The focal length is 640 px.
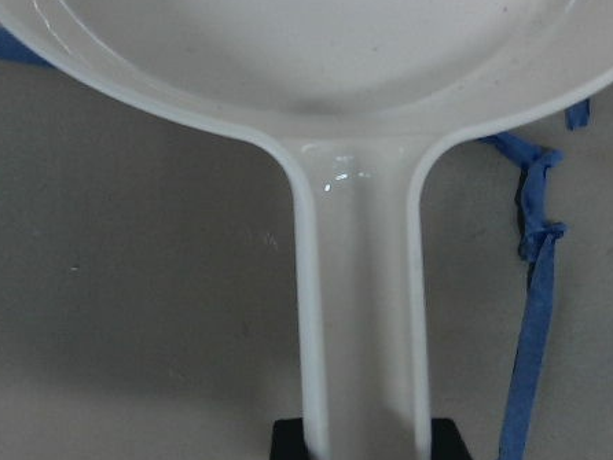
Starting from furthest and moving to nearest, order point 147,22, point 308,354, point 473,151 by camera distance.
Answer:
point 473,151, point 147,22, point 308,354

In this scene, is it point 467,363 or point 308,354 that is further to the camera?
point 467,363

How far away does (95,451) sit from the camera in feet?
0.733

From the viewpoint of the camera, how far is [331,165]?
0.485 feet

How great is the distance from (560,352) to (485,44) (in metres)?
0.113

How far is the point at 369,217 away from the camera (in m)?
0.147

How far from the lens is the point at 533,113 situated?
0.154 metres

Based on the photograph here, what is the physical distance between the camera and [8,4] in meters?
0.163

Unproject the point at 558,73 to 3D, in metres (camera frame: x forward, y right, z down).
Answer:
(0.179, 0.071, -0.044)

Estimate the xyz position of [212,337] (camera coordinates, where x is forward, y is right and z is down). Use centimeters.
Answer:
(22.3, -3.3, 3.7)

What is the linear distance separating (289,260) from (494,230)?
7.3 centimetres

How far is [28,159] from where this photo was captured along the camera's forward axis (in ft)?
0.703

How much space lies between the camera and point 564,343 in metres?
0.231

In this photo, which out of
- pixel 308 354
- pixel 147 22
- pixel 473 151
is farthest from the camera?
pixel 473 151

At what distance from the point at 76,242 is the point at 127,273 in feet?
0.066

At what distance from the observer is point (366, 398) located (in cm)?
14.1

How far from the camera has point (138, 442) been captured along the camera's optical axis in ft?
0.735

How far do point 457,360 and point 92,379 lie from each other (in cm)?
12.9

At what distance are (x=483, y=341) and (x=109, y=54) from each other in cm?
15.8

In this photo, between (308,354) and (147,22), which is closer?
(308,354)

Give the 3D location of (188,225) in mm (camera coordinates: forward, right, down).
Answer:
(219, -40, -1)

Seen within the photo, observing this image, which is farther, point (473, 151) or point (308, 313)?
point (473, 151)

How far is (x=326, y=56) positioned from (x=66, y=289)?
11.8cm
